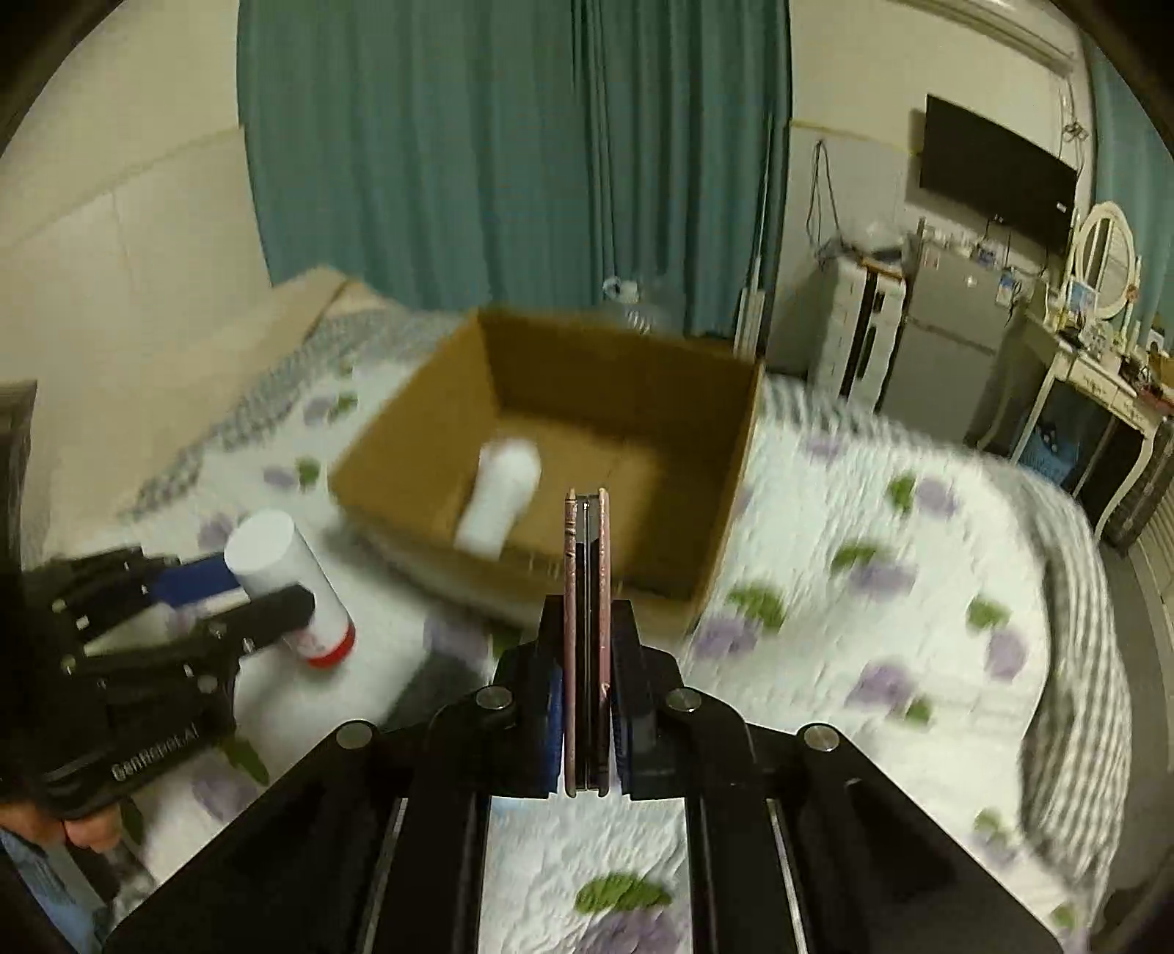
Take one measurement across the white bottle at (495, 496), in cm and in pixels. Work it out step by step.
Physical size ≈ 4.1 cm
Edge pixels: (473, 489), (527, 506)
Size in the image = √((527 - 473)² + (506 - 489)²) = 57 px
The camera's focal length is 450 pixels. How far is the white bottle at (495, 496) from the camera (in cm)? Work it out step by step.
Depth = focal length · physical size / size in the image = 450 · 4.1 / 57 = 32.4 cm
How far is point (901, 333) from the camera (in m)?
1.237
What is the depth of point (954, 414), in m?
1.287
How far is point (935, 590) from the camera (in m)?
0.236
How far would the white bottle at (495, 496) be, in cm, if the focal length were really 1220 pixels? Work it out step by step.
Depth = focal length · physical size / size in the image = 1220 · 4.1 / 57 = 87.8 cm
